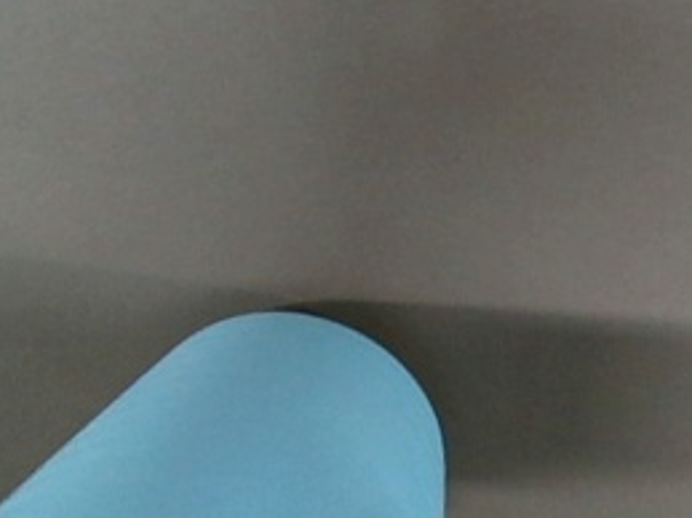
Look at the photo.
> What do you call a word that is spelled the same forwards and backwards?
A palindrome
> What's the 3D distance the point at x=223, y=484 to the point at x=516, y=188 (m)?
0.069
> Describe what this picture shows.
A close-up view shows a smooth, light blue shape with a rounded end coming up from the bottom edge against a plain grey, partly shadowed background.
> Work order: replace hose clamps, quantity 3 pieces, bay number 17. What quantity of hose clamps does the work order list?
3 pieces
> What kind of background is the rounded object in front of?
A plain grey surface
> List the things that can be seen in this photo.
A smooth light blue object with a rounded end, and a plain grey surface with darker shadowed areas.
